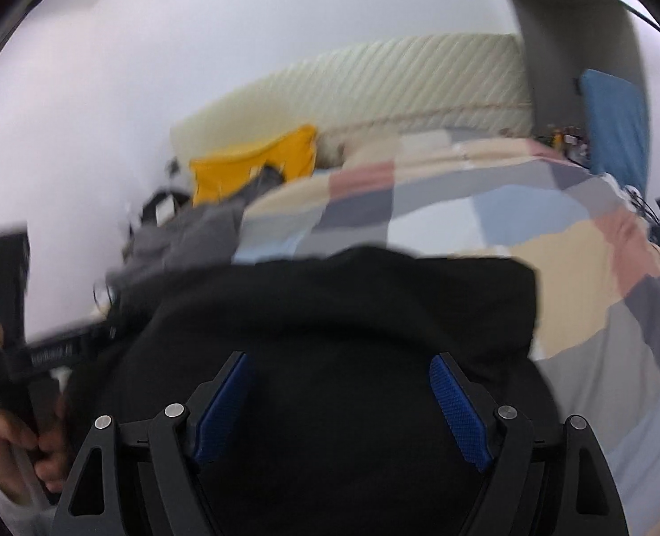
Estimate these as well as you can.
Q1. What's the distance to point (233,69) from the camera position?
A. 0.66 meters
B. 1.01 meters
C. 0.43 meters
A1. B

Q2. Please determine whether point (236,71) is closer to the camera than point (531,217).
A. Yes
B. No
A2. B

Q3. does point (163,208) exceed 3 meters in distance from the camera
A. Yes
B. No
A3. B

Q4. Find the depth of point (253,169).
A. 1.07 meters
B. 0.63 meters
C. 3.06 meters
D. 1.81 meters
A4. A

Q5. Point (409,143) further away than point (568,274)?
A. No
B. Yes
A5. B

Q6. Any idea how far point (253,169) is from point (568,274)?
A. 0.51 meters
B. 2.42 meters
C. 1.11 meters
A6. C

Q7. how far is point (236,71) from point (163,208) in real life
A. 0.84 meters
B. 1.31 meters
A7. A

